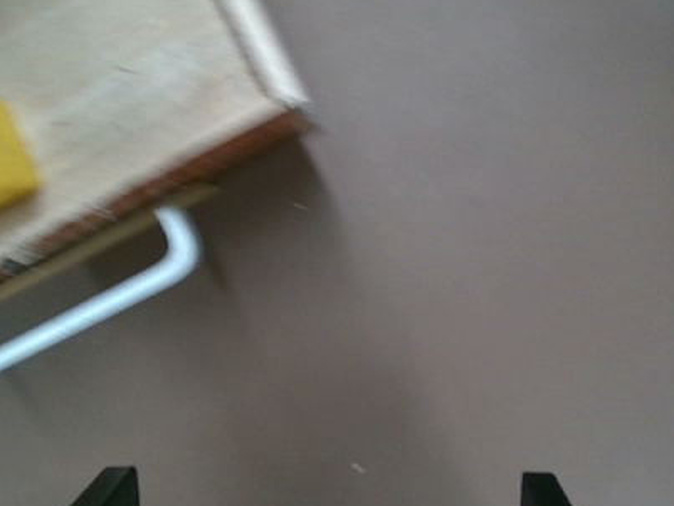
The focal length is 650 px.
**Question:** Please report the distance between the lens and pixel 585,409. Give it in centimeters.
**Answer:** ~43.9 cm

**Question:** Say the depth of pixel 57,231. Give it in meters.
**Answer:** ~0.309 m

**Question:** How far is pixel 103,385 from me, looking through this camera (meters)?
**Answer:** ~0.472 m

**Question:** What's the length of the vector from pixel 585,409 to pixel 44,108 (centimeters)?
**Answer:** ~38.3 cm

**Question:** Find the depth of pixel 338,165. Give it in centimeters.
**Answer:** ~45.0 cm

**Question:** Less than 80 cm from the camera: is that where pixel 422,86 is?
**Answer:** yes

